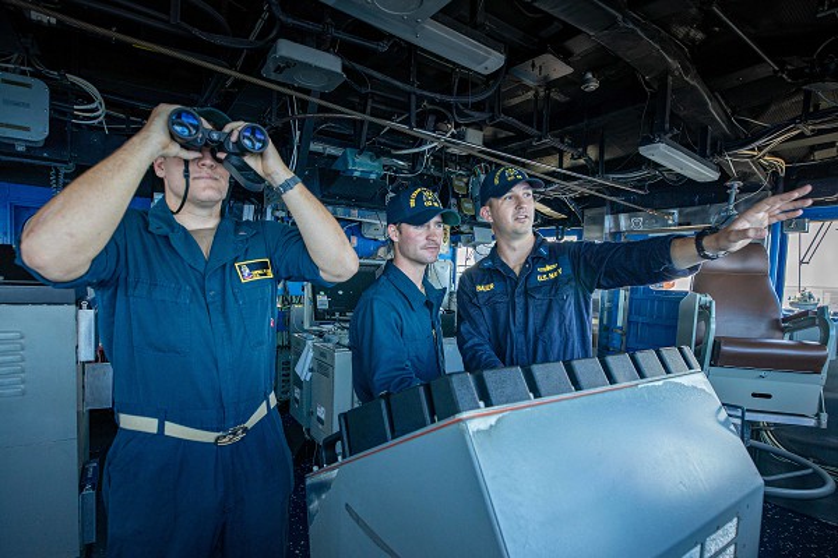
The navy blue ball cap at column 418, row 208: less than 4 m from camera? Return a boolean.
true
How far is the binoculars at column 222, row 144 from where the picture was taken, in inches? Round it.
roughly 40 in
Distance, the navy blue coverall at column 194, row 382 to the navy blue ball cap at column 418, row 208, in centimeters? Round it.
roughly 80 cm
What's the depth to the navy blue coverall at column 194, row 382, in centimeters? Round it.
roughly 104 cm
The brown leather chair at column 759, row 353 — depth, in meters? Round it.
roughly 2.49 m
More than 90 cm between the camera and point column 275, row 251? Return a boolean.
true
